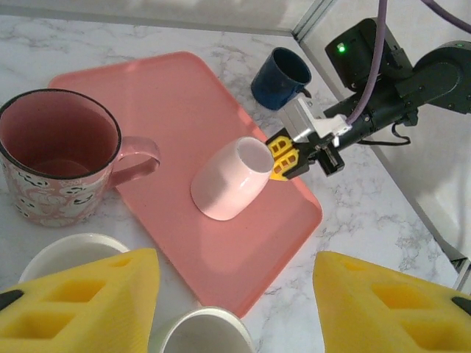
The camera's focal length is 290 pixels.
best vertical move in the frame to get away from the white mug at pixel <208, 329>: up
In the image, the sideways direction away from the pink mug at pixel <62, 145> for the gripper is right.
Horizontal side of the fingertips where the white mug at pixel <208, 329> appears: left
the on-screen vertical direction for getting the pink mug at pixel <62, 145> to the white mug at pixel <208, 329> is down
